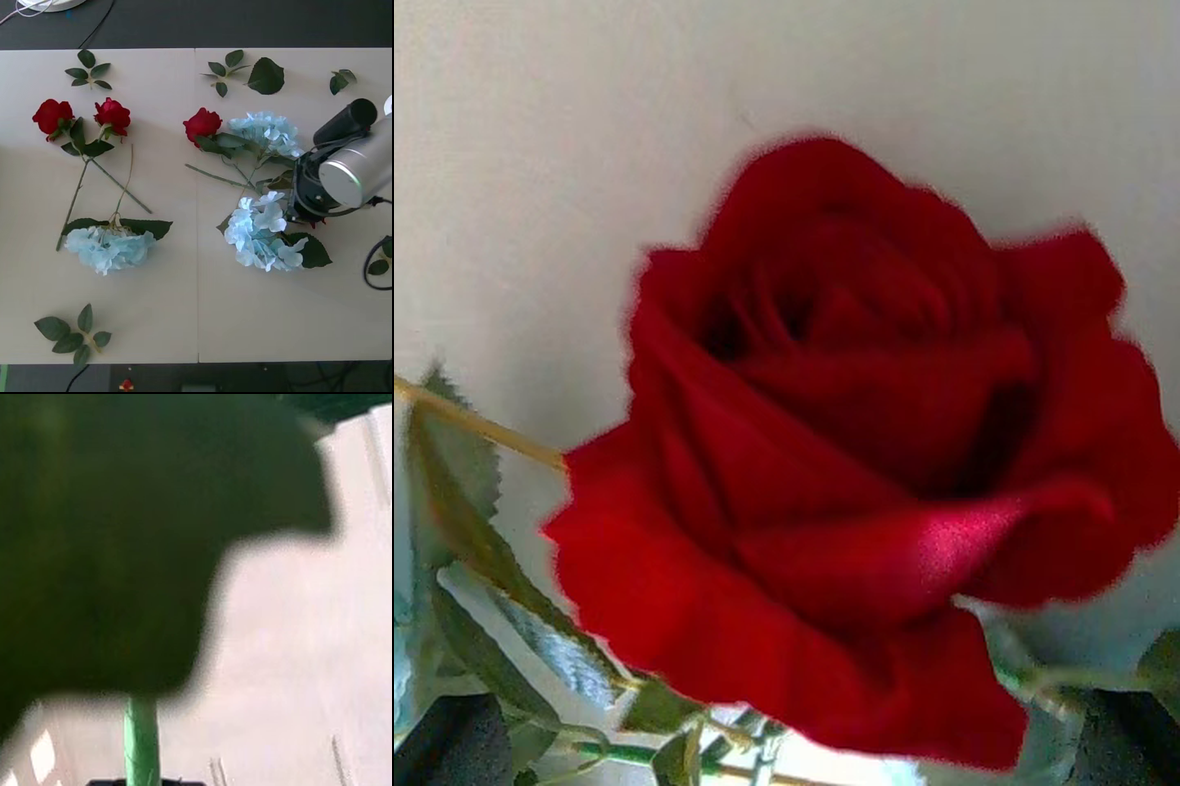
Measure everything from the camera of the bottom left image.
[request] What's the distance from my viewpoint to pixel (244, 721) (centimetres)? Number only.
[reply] 29.3
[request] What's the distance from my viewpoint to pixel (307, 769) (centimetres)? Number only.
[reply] 29.6
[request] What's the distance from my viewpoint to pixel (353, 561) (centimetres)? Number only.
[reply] 27.7
